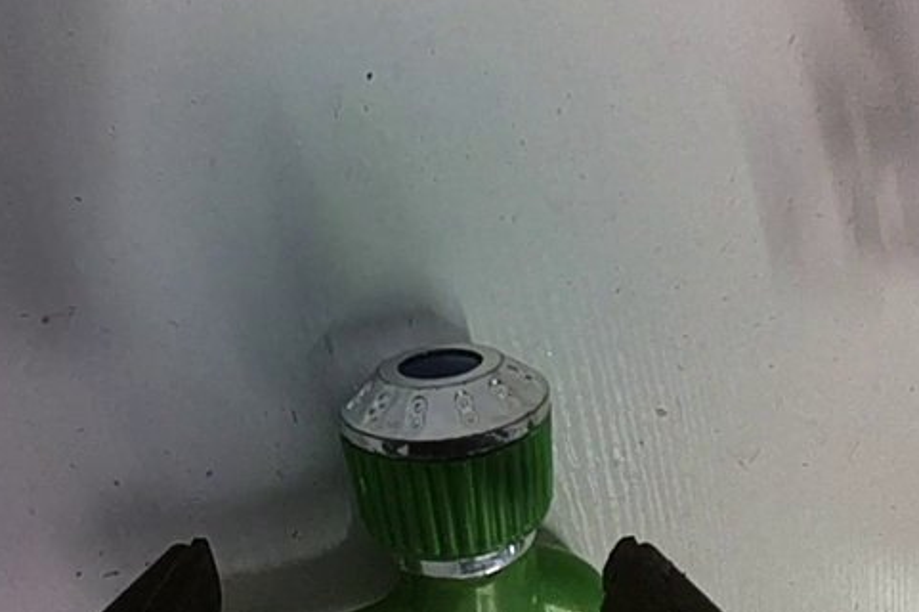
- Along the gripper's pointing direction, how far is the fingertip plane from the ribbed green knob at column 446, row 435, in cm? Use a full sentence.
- Along the gripper's pointing direction, the ribbed green knob at column 446, row 435 lies ahead of the fingertips by 2.1 cm.
